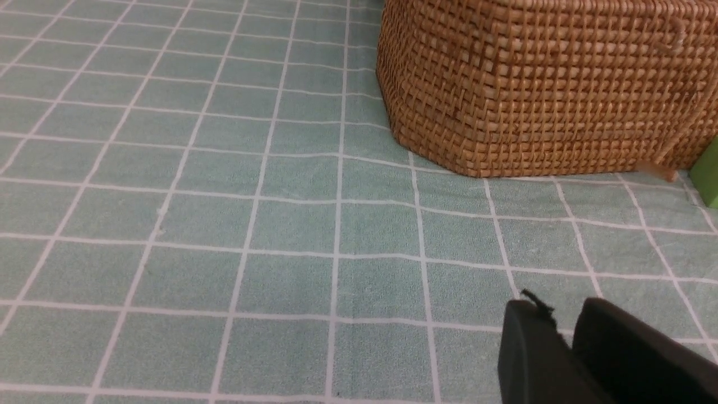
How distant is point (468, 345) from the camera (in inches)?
9.67

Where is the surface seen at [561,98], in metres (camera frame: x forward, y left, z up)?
(0.300, -0.117, 0.065)

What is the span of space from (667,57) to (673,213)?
10.3cm

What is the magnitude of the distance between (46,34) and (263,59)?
17.0 centimetres

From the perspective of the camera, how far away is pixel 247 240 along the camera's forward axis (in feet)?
0.91

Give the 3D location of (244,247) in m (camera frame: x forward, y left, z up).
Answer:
(0.273, 0.063, -0.021)

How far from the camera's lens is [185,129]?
13.27 inches

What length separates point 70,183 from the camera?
29.1cm

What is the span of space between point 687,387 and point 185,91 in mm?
358

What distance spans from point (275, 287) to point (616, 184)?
0.24 metres

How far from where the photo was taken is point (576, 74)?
11.45 inches

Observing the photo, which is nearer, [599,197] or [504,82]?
[504,82]

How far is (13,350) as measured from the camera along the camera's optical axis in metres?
0.22

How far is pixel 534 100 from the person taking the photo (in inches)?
11.74

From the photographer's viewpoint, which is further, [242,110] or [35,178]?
[242,110]

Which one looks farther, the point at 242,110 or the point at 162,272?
the point at 242,110

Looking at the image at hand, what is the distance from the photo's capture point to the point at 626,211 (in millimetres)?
329

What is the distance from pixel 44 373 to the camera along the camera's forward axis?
8.38 inches

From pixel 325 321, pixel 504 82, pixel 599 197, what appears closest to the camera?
pixel 325 321

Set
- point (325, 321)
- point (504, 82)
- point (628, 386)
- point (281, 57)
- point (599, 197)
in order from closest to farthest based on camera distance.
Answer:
point (628, 386) < point (325, 321) < point (504, 82) < point (599, 197) < point (281, 57)

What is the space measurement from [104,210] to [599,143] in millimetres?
304

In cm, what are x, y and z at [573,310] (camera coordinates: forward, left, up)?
(26.8, -11.1, -5.4)

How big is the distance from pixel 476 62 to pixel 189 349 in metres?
0.21
